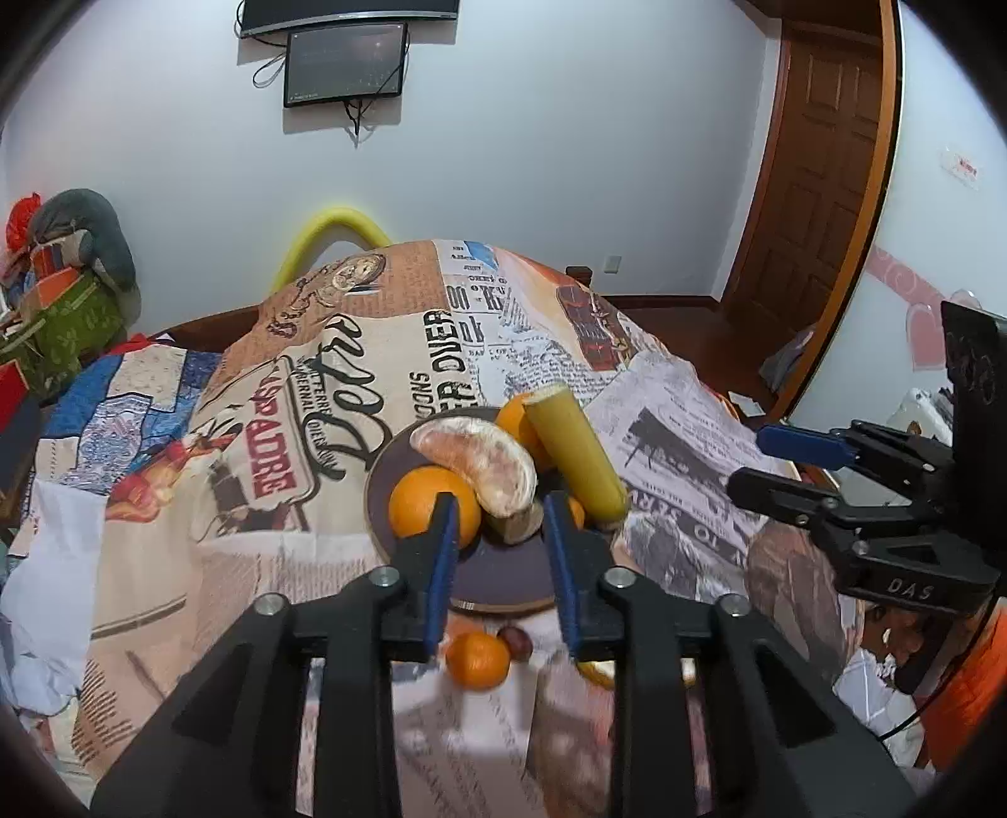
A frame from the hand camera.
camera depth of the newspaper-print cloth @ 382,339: 48.0 centimetres
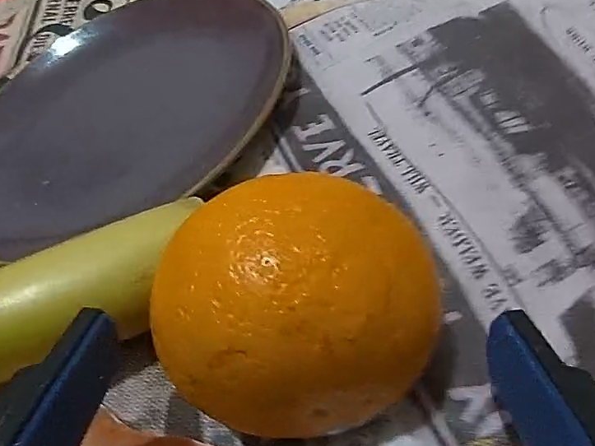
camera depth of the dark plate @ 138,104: 25.0 centimetres
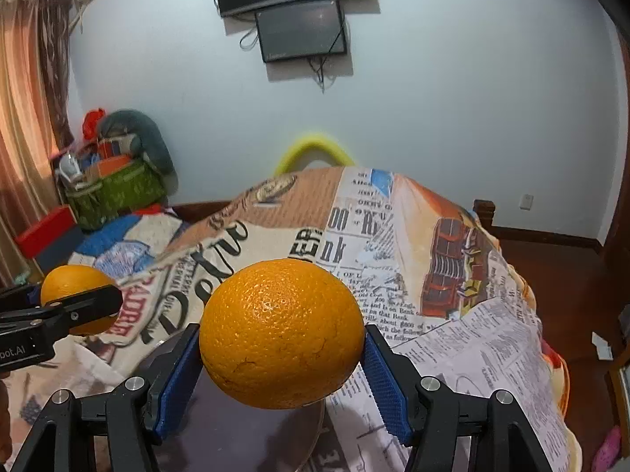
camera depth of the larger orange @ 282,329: 8.7 centimetres
